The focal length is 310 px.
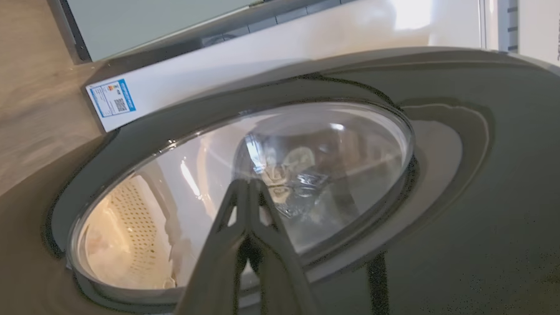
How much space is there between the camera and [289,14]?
0.435 metres

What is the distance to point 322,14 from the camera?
41.8 cm

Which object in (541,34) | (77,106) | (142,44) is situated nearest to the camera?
(541,34)

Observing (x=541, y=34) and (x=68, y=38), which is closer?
(x=541, y=34)

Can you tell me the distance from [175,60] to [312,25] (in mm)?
248

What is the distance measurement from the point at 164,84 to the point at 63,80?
0.248 metres

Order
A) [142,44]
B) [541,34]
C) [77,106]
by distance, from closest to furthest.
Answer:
1. [541,34]
2. [142,44]
3. [77,106]

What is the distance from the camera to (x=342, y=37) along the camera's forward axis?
0.420m

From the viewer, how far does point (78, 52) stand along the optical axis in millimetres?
601

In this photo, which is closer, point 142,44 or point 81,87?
point 142,44

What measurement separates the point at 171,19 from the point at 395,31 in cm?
34.3

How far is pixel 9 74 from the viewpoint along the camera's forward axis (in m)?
0.494

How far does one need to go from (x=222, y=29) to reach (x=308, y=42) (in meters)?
0.143

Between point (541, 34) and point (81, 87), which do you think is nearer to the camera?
point (541, 34)

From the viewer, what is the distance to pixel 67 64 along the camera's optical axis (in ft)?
1.962

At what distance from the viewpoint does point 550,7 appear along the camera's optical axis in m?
0.341

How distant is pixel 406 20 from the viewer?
381 mm

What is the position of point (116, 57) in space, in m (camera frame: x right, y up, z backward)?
(-0.323, 0.199, -0.565)

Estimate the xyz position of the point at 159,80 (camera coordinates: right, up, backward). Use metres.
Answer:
(-0.226, 0.143, -0.546)

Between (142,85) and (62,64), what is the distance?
0.202m

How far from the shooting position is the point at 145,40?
1.695 ft

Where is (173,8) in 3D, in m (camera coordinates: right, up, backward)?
(-0.173, 0.243, -0.470)

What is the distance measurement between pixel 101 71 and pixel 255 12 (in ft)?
1.289
